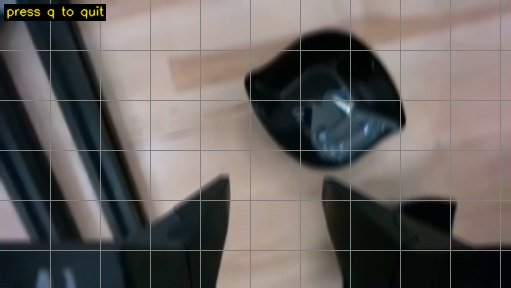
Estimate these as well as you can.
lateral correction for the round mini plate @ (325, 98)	right
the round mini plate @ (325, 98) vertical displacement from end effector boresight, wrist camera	up 1 inch
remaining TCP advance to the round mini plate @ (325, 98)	4 inches
